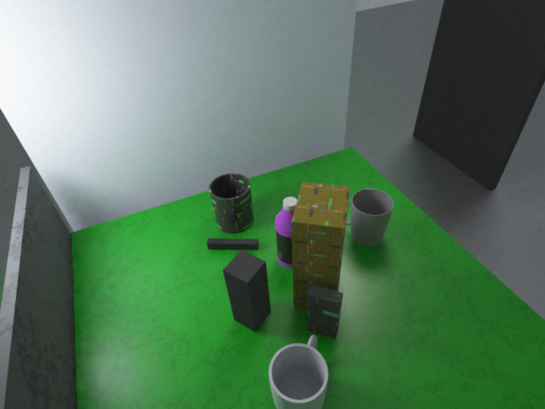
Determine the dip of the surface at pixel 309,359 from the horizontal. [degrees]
89 degrees
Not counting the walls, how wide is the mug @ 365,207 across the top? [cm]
9.2 cm
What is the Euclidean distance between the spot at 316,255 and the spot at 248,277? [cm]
12.6 cm
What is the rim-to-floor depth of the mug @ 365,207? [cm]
11.1 cm
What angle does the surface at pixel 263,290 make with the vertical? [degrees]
0 degrees
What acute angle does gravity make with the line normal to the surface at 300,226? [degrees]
88 degrees
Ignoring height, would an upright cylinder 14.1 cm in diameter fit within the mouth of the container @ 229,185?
no
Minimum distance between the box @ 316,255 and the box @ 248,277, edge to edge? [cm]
4.9 cm
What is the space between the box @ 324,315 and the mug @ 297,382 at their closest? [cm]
3.6 cm
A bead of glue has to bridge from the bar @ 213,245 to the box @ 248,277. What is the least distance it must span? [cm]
14.3 cm
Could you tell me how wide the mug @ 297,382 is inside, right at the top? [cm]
8.6 cm
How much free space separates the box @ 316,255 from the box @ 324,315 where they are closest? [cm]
2.2 cm
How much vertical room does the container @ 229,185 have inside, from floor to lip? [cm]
11.2 cm
